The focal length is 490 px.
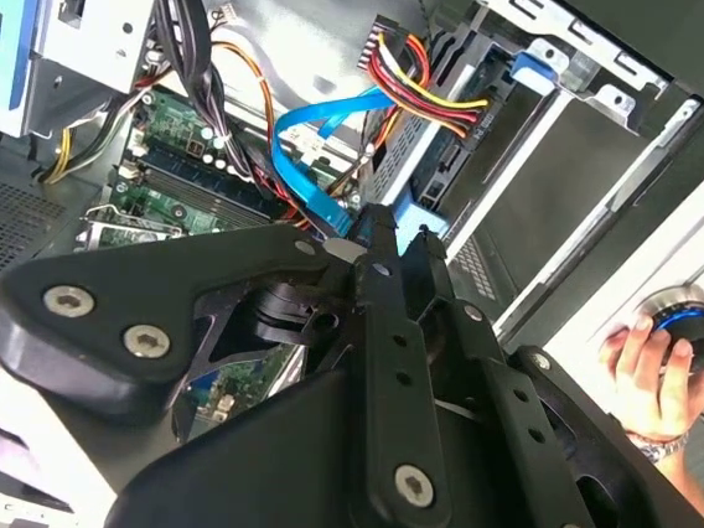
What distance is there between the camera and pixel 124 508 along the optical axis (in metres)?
0.05

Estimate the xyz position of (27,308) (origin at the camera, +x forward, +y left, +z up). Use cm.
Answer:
(6.5, 4.2, -0.6)

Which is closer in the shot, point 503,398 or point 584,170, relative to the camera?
point 503,398

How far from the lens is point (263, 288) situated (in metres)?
0.10

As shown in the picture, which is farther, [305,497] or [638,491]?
[638,491]

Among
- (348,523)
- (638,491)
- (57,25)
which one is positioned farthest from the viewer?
(57,25)

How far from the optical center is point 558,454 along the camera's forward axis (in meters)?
0.08

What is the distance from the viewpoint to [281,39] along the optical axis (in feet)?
1.07

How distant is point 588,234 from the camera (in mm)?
217

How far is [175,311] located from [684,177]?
0.676 ft

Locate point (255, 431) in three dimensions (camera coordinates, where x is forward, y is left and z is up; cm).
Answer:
(6.8, 1.3, -2.3)

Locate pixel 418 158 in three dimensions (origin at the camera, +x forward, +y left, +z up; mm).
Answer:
(218, -29, 47)

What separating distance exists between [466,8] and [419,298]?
0.345 ft

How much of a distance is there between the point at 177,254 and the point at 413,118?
0.615 feet

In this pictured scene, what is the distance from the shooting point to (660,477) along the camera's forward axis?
0.296 ft

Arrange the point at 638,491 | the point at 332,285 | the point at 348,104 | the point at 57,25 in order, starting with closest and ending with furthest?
1. the point at 638,491
2. the point at 332,285
3. the point at 57,25
4. the point at 348,104

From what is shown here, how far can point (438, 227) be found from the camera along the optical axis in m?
0.23

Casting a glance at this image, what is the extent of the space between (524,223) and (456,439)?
0.24m

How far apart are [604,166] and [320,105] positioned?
5.70 inches

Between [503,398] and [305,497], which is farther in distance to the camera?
[503,398]

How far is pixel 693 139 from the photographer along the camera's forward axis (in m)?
0.19

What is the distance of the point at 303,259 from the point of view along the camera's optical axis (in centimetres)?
10.6

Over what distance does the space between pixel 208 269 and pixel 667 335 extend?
44.9 cm
